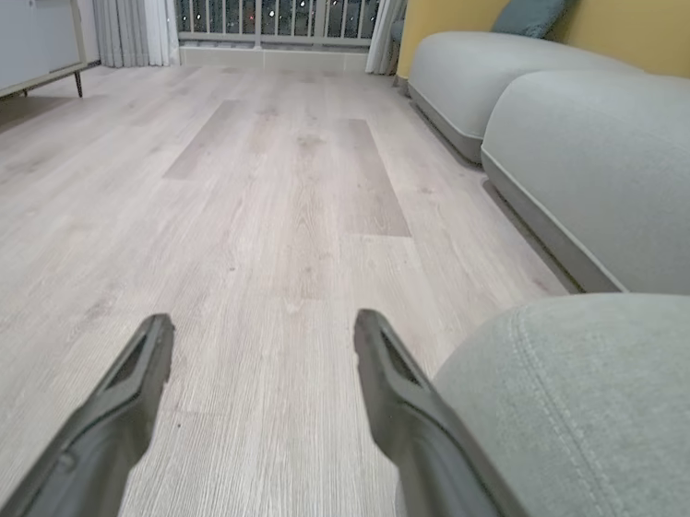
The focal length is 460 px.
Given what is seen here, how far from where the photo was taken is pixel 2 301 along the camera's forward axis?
800 millimetres

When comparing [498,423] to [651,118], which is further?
[651,118]

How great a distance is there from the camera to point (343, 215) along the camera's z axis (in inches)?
51.74

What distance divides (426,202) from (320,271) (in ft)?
1.729

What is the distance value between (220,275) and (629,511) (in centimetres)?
85.1

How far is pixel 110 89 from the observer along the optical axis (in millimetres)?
2528

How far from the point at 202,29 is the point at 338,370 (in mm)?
3662

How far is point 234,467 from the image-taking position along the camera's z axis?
23.25 inches

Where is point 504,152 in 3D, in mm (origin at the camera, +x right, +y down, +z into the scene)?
(444, -302, 1407)

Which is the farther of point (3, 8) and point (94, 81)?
point (94, 81)

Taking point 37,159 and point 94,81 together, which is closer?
point 37,159

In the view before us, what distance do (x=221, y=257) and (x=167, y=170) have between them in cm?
63.4

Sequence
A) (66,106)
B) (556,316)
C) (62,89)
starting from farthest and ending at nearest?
(62,89) > (66,106) > (556,316)

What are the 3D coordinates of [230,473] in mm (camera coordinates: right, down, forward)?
(-149, 281, 585)

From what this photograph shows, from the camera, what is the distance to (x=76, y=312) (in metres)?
0.808

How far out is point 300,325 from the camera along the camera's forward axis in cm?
86.3

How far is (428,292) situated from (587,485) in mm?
762

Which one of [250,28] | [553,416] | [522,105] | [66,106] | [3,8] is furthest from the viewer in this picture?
[250,28]

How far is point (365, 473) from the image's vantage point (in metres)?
0.619

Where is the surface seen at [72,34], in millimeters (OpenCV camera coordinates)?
(-1353, -1130, 2075)

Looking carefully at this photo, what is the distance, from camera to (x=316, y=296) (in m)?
0.952

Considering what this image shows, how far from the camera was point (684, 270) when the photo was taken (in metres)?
0.750

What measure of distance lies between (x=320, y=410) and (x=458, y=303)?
1.344ft
